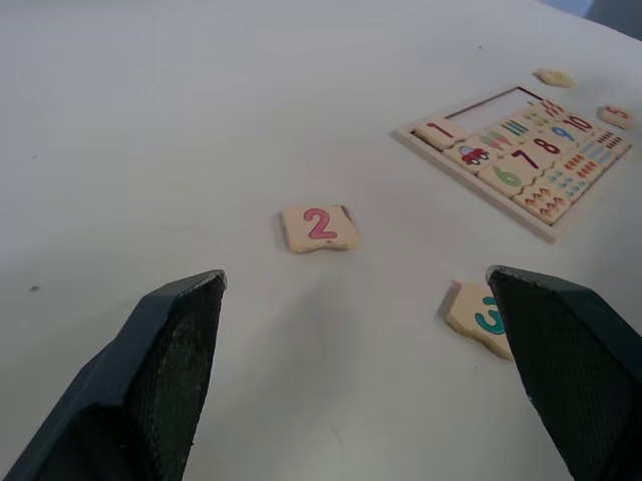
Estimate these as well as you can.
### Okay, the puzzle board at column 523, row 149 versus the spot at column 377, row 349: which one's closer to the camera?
the spot at column 377, row 349

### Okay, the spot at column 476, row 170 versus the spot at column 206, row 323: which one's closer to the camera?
the spot at column 206, row 323

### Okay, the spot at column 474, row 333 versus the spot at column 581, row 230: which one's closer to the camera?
the spot at column 474, row 333

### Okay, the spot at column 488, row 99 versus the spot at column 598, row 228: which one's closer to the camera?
the spot at column 598, row 228

